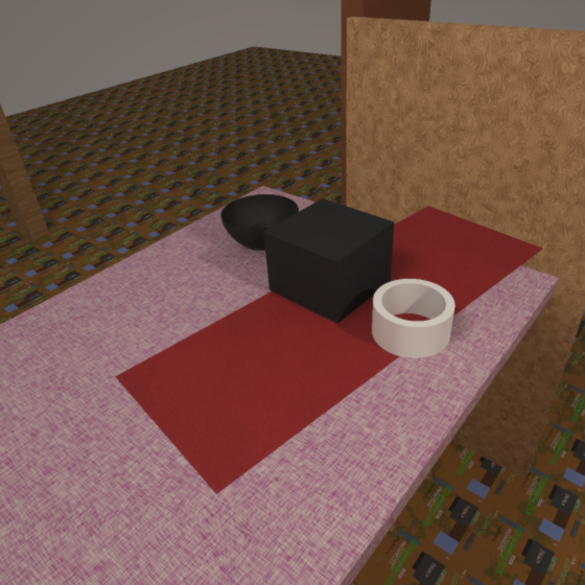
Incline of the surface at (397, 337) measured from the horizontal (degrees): 90°
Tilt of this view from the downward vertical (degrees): 54°
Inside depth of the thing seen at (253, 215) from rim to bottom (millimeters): 49 mm
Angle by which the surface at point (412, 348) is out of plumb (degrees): 0°
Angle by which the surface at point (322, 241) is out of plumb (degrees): 90°
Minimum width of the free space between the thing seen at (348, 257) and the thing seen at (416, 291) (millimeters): 33 mm
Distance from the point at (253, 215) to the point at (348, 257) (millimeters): 303 mm
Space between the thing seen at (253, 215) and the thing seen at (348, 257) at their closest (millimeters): 47 mm
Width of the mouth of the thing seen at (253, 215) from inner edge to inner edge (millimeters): 122 mm
